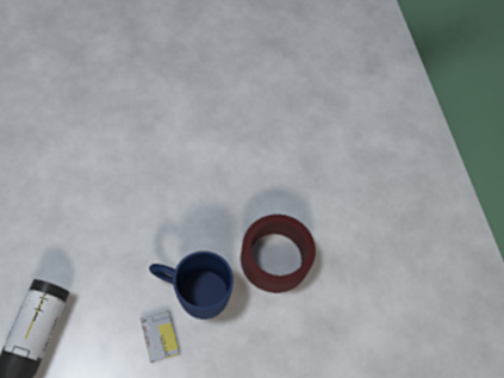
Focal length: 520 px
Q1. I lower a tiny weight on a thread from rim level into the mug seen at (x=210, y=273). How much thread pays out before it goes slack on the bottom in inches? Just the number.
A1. 2.8

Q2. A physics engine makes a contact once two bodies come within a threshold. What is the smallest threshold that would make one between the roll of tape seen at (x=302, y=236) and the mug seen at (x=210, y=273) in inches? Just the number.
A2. 1.0

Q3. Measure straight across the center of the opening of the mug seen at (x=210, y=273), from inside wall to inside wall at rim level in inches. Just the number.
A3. 2.7

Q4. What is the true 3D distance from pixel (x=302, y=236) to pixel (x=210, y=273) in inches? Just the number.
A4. 5.5

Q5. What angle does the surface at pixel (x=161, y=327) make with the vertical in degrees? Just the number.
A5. 90

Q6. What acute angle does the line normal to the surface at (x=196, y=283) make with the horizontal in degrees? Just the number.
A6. 89

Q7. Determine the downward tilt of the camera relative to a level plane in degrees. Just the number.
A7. 64

